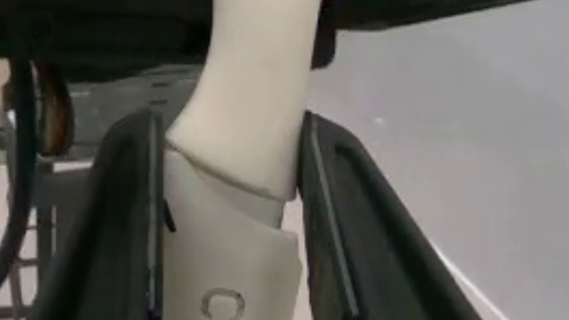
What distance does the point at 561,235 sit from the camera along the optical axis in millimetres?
594

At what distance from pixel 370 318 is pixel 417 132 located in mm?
661

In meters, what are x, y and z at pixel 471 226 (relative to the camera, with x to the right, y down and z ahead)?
(0.167, 0.061, 0.674)

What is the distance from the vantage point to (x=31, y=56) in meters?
0.18

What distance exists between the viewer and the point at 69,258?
0.09m

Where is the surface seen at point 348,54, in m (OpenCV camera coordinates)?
(0.070, -0.120, 0.819)

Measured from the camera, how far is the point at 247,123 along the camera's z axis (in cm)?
11.0

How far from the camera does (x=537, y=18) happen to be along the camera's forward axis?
604 mm

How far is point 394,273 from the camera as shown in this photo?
91 mm

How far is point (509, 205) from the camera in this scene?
63.8 cm

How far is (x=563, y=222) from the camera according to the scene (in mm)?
594

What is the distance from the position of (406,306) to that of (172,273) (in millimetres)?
40

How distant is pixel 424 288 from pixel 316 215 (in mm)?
19

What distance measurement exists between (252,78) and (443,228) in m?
0.62

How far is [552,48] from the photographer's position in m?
0.59

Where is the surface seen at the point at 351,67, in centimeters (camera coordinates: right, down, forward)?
(7.2, -10.6, 81.9)
